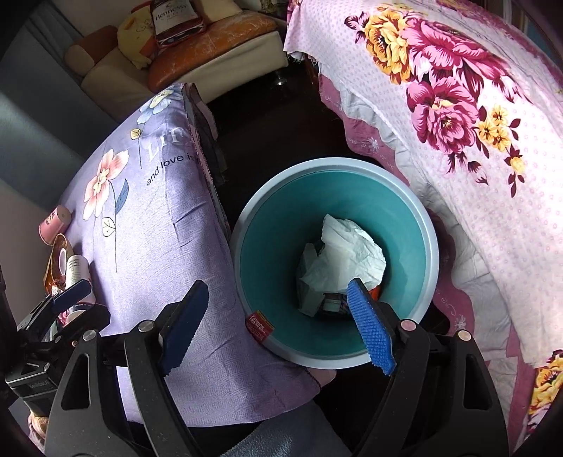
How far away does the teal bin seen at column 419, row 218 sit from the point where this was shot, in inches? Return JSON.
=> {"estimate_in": 7.8}
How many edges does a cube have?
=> Twelve edges
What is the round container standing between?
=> Two fabric-covered surfaces
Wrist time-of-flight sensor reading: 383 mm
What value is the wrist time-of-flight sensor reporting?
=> The wrist time-of-flight sensor is reporting 383 mm.
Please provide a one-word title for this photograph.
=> Bedside
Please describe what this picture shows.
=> A gripper with blue-padded fingers is held above a round teal container with crumpled white material inside, between a purple floral cloth and a pink floral cover.
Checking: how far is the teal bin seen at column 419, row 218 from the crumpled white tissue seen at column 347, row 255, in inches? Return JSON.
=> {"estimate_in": 5.7}
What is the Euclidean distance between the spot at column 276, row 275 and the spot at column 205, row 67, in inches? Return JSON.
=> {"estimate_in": 35.3}
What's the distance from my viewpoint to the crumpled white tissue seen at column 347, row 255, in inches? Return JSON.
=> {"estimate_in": 12.8}
